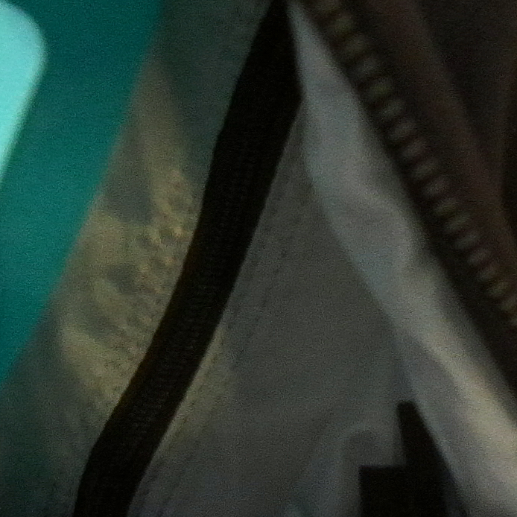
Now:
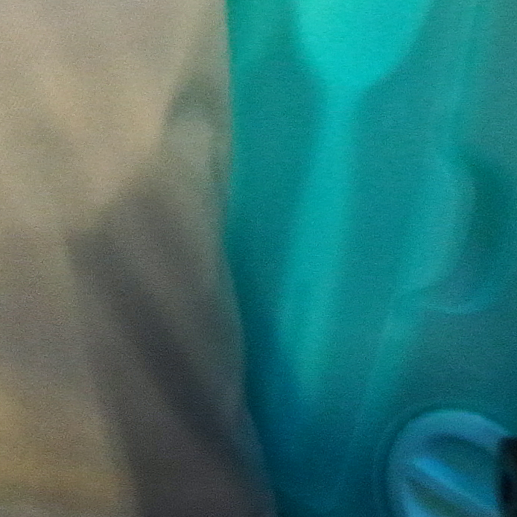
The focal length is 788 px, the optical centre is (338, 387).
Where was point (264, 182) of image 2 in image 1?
out of view
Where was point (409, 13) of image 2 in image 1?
out of view
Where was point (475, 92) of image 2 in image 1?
out of view
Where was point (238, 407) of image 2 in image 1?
out of view
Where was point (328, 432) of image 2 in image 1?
out of view
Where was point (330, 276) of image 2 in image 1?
out of view
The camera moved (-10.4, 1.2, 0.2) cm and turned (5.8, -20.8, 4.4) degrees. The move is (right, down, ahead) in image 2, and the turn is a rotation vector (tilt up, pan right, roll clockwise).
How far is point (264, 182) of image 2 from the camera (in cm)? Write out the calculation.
Match in image 1: out of view, so can't triangulate
Depth: about 19.1 cm
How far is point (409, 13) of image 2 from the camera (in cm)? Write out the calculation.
Match in image 1: out of view, so can't triangulate
Depth: about 16.2 cm
